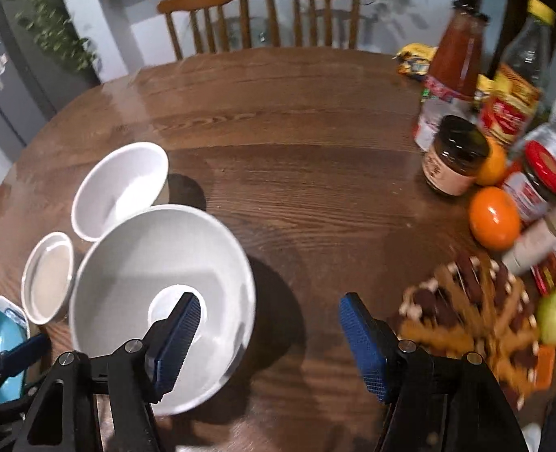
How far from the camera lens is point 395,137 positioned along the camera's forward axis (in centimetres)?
26.5

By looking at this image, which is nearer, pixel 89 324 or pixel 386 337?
pixel 386 337

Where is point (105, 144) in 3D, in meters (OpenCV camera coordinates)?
(-0.269, -0.129, 0.311)

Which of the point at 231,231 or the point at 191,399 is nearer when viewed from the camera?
the point at 191,399

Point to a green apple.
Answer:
(555, 315)

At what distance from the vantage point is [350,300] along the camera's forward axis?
0.10 m

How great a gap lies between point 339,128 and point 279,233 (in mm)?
155

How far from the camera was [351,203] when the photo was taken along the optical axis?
0.22 m

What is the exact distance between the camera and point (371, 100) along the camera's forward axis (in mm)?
304

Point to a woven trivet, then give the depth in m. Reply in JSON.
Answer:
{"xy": [472, 319], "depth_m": 0.134}

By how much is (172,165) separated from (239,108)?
12.0cm

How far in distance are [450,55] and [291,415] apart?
352 millimetres

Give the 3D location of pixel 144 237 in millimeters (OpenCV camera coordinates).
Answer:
(-104, 8, 176)

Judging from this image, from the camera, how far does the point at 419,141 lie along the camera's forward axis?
24.6cm

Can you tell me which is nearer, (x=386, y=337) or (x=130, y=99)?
(x=386, y=337)

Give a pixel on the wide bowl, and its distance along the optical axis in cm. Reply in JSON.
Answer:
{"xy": [158, 270], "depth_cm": 18.6}

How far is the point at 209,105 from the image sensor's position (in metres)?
0.32

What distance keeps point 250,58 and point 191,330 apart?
46.8 cm

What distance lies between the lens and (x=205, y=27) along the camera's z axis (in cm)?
77.7

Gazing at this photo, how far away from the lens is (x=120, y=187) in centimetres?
23.1
